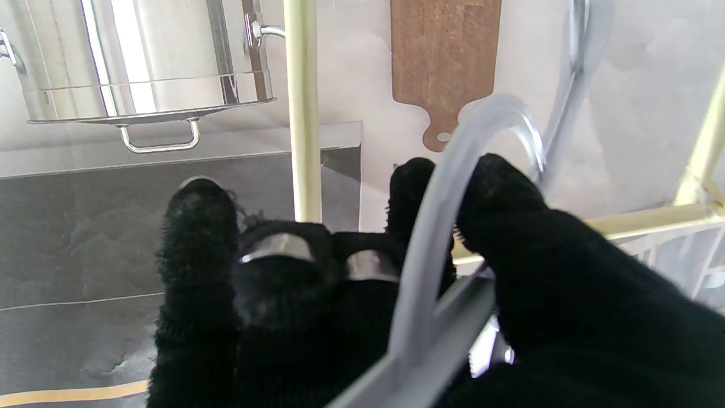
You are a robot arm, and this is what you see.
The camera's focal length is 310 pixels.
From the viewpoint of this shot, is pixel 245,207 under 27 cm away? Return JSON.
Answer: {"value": false}
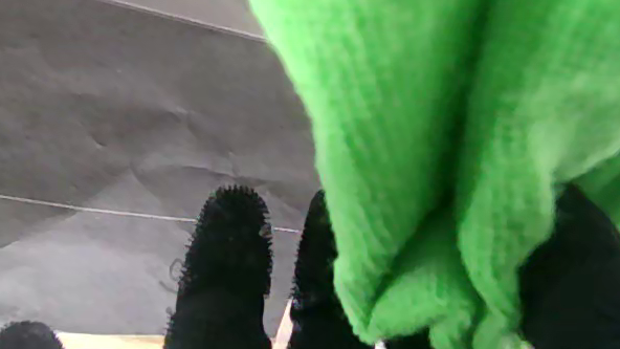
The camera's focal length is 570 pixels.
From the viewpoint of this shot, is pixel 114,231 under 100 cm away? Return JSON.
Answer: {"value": true}
